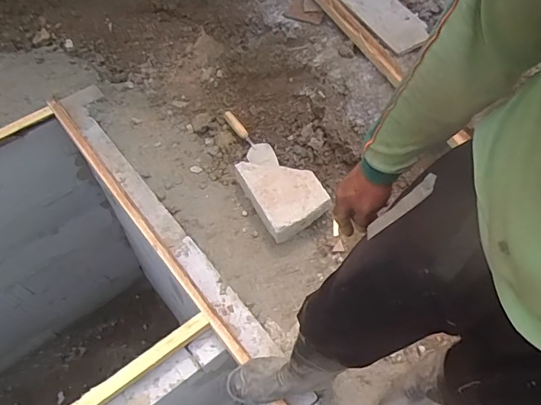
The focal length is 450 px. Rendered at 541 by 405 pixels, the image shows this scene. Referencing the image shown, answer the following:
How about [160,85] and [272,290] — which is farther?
[160,85]

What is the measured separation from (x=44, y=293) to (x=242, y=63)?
1374 millimetres

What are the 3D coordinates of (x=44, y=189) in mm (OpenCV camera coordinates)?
(-802, -45, 1618)

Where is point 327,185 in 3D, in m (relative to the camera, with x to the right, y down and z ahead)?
(0.181, -0.055, 1.411)

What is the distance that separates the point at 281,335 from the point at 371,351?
544 mm

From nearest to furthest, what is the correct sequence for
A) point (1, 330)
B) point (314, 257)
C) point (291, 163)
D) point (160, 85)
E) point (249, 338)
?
point (249, 338), point (314, 257), point (291, 163), point (160, 85), point (1, 330)

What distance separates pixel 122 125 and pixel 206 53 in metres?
0.422

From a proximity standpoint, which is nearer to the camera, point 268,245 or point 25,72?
point 268,245

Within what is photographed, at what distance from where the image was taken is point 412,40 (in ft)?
4.772

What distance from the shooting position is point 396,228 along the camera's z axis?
21.56 inches

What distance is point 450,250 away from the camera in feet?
1.558

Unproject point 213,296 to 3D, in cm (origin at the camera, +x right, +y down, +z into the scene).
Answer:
(-15.5, 25.7, 124.3)

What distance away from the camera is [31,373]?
2329 millimetres

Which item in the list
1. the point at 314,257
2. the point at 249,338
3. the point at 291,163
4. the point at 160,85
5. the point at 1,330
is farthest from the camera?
the point at 1,330

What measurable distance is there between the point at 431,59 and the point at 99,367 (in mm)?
2521

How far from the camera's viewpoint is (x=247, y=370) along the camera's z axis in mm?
1070

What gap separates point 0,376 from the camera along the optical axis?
2.262 metres

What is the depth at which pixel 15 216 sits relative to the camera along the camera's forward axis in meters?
1.606

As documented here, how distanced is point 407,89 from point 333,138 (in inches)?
36.28

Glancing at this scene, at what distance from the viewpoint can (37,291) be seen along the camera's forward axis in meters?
2.001

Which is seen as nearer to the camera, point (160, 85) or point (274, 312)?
point (274, 312)

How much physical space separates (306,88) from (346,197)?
88.6 cm

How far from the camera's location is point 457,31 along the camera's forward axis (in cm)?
39.5
